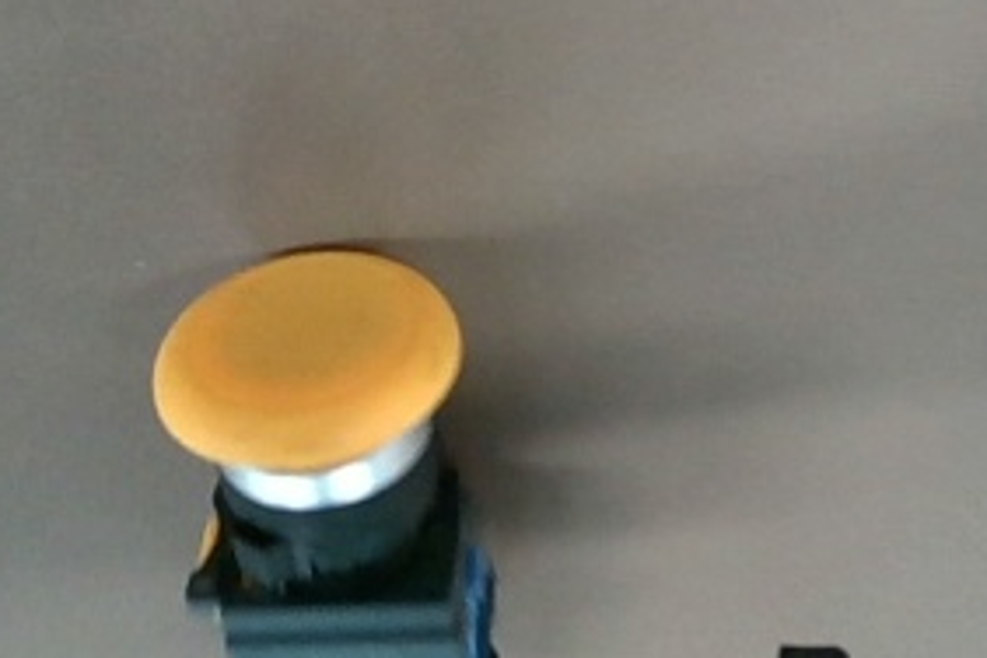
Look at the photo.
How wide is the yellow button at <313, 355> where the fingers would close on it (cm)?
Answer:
That'd be about 3.9 centimetres.
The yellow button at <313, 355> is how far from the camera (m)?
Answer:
The camera is 0.170 metres from the yellow button at <313, 355>.
